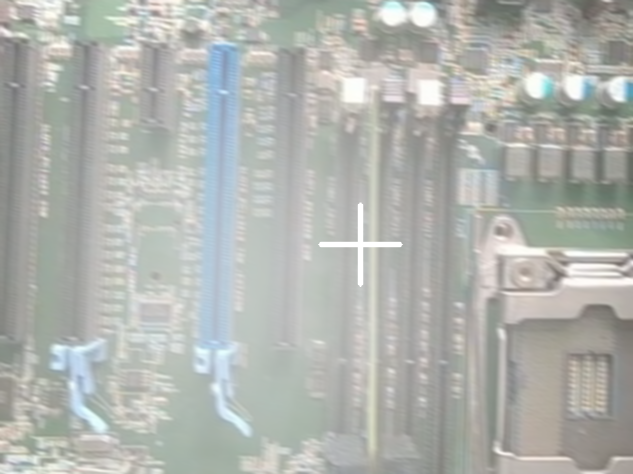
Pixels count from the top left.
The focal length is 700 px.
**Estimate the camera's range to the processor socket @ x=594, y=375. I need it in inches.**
9

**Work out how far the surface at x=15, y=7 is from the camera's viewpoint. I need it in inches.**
8

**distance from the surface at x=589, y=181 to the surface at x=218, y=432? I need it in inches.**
6

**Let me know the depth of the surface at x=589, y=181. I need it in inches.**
9

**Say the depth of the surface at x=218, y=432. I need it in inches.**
9

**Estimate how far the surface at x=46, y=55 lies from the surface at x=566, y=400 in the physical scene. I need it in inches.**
8

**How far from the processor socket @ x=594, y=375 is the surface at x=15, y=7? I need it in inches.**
8

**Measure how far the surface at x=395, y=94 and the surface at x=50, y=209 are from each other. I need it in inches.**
4

